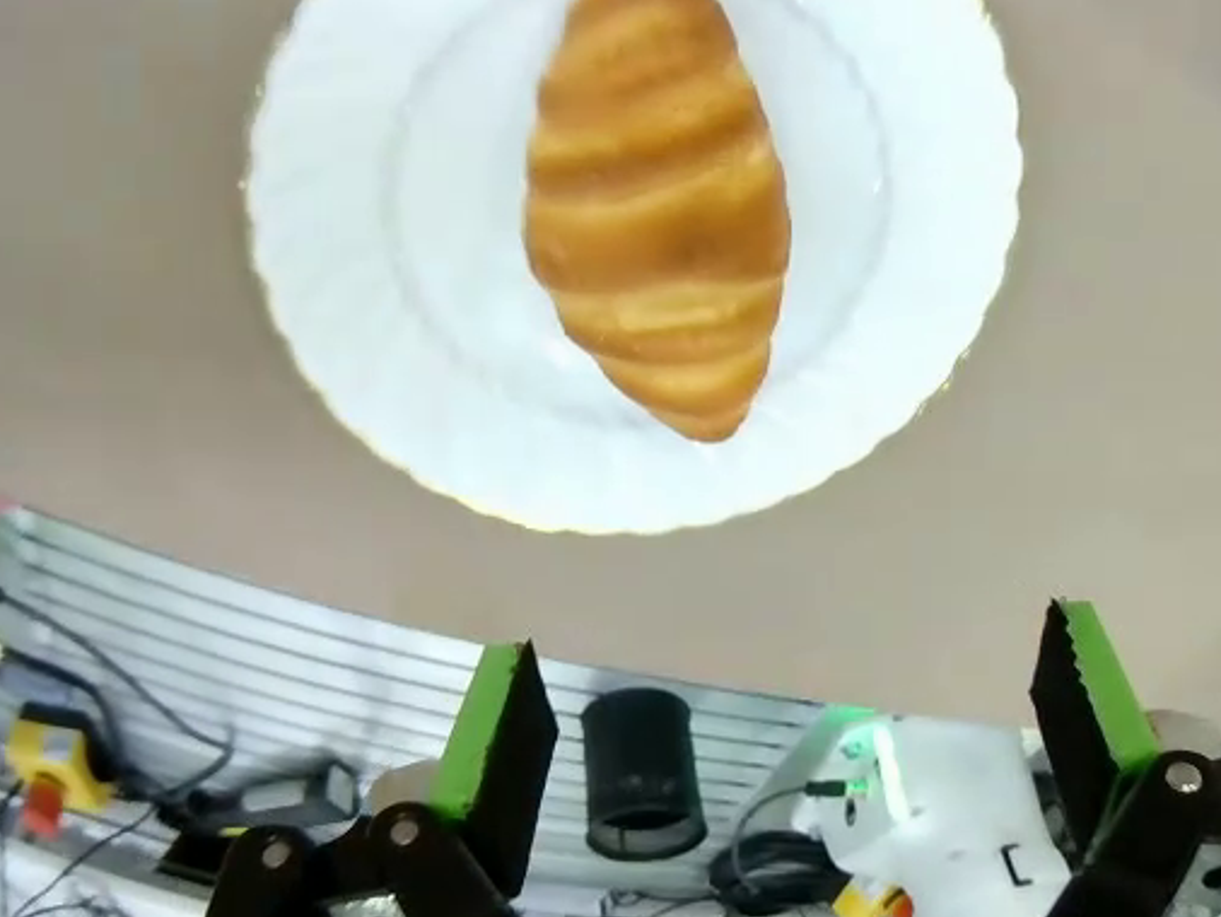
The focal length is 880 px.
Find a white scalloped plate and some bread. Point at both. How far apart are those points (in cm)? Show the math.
White scalloped plate: at (394, 121), depth ≈ 21.6 cm
Bread: at (657, 213), depth ≈ 20.3 cm
Gap across the image ≈ 7.9 cm
Depth gap = 21.6 − 20.3 = 1.3 cm
Total distance = √(gap across the image² + depth gap²) = √(7.9² + 1.3²) = 8.0 cm
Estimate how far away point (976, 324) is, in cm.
27.1
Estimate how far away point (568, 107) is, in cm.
20.3
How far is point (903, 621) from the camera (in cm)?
37.6
